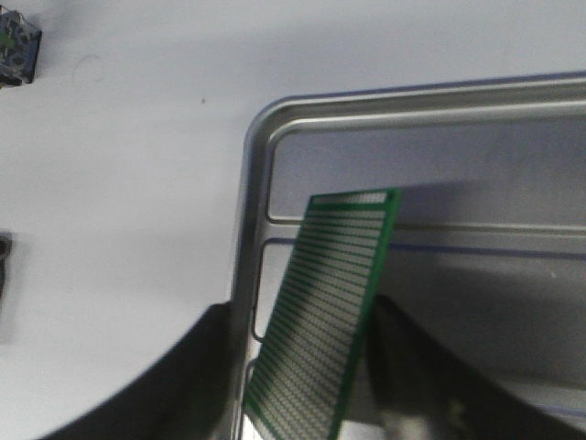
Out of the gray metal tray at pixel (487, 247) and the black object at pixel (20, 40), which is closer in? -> the gray metal tray
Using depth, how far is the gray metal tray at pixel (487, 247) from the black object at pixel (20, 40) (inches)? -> 10.0 inches
